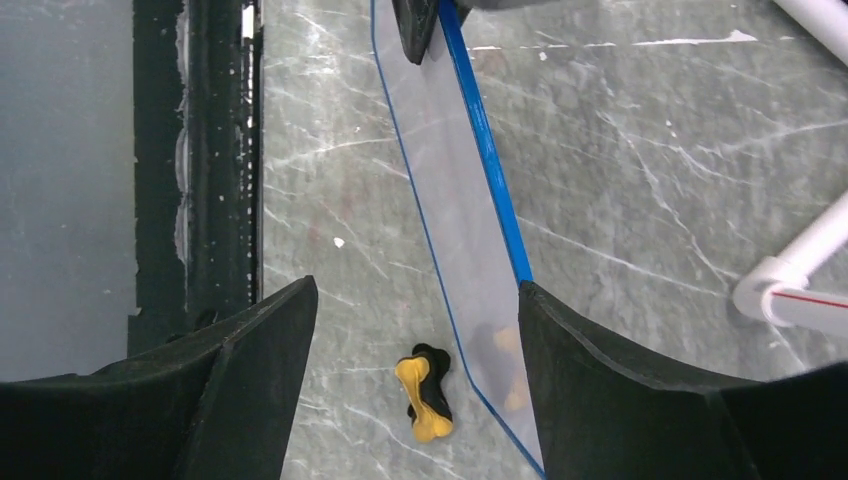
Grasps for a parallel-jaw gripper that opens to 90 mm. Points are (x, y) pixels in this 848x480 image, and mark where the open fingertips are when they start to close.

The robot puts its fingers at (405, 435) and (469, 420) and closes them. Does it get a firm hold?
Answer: Yes

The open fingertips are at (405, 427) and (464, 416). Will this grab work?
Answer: Yes

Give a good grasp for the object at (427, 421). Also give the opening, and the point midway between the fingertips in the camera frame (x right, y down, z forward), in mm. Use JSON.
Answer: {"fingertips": [[402, 395], [462, 379]], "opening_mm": 55, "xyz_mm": [0, 132, 383]}

